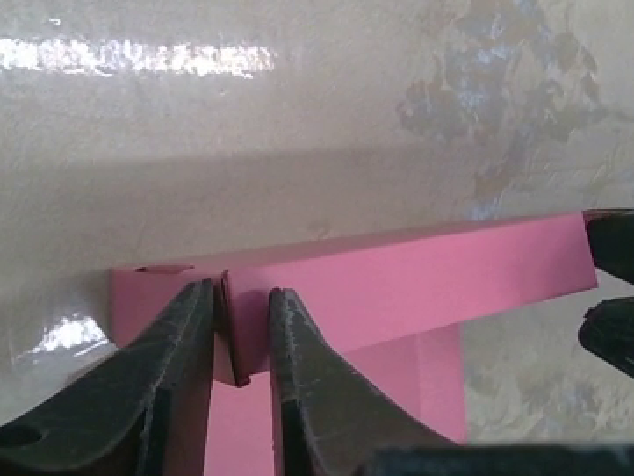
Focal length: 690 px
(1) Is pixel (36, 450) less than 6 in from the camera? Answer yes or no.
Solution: yes
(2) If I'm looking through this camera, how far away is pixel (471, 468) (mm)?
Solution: Maybe 34 mm.
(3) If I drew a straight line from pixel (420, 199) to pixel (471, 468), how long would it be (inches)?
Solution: ~9.8 in
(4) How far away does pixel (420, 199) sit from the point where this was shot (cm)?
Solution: Somewhere near 27.9 cm.
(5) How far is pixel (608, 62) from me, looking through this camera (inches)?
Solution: The camera is 13.3 in from pixel (608, 62).
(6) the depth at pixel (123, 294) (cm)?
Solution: 20.3 cm.
